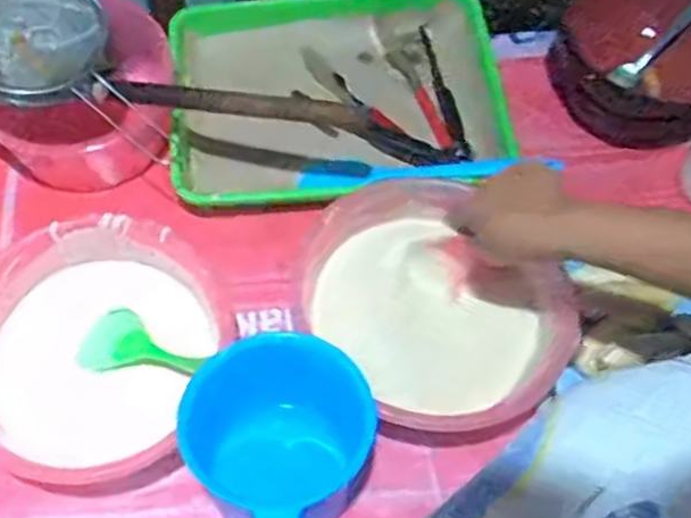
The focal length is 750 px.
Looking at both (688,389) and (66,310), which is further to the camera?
(66,310)

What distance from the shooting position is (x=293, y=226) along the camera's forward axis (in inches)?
30.18

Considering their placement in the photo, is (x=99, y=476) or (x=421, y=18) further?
(x=421, y=18)

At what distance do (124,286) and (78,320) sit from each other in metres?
0.05

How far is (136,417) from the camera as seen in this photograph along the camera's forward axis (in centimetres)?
65.6

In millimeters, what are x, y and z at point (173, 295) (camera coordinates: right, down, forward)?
(-164, 35, 702)

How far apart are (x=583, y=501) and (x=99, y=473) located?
45.6cm

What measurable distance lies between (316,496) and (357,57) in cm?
54.2

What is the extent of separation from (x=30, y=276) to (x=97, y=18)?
0.28 meters

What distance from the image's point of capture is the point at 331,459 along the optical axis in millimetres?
543

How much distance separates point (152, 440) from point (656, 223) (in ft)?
1.42

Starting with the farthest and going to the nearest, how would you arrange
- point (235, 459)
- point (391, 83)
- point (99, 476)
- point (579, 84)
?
point (391, 83) → point (579, 84) → point (99, 476) → point (235, 459)

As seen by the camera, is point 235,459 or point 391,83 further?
point 391,83

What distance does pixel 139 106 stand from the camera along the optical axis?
70.7cm

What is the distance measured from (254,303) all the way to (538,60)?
1.353 ft

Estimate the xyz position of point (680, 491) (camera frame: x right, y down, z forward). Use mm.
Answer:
(120, 84, 283)

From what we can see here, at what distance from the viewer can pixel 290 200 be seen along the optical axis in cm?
75.8

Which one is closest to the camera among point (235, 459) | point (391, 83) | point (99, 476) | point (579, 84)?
point (235, 459)

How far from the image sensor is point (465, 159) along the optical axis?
774 mm

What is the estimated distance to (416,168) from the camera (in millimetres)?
771

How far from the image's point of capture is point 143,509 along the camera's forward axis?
24.54 inches

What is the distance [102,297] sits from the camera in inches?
26.95

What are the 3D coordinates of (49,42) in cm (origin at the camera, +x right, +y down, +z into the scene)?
(-30.9, -22.6, 76.0)
